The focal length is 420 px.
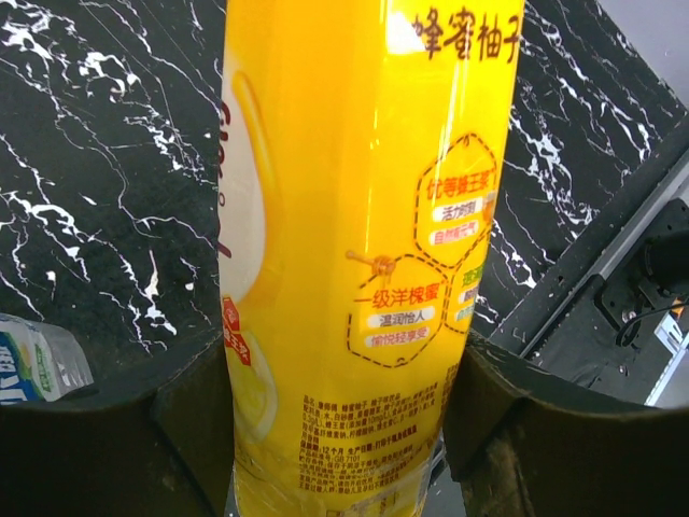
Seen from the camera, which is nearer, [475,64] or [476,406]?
[475,64]

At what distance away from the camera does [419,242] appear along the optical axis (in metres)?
0.073

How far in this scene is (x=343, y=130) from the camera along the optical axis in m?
0.065

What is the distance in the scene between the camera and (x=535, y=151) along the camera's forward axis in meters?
0.454

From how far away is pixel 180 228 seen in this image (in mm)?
320

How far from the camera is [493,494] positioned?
8.4cm

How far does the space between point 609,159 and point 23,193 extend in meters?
0.577

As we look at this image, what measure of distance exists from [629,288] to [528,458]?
458 mm

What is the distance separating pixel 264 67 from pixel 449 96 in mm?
29

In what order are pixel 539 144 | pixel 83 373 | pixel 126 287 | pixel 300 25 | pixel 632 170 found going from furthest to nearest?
pixel 632 170, pixel 539 144, pixel 126 287, pixel 83 373, pixel 300 25

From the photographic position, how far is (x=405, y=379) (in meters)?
0.086

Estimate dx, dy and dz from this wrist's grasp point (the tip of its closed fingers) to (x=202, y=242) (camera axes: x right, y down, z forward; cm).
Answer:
(-10.8, -3.4, 17.4)

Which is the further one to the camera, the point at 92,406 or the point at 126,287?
the point at 126,287

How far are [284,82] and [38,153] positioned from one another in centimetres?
32.3

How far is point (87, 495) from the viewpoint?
5.9 cm

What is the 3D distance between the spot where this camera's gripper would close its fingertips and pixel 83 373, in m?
0.207

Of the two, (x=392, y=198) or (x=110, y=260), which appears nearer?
(x=392, y=198)

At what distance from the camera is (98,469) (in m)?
0.058

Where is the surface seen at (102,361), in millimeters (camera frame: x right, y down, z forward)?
(-166, 68, 284)

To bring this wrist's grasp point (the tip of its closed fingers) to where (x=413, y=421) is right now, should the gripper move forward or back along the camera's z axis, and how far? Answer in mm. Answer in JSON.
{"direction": "back", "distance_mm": 55}

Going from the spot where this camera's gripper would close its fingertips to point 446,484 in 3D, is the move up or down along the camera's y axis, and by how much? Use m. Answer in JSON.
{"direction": "down", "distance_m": 0.161}

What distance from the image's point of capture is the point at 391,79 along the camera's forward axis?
0.203ft

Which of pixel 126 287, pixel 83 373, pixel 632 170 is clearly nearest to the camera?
pixel 83 373

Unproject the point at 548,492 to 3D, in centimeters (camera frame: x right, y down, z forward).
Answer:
(3.1, 3.6, 6.5)

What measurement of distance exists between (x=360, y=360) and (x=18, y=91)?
36.4cm

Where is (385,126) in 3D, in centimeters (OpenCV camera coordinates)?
(0.6, -2.1, 6.4)
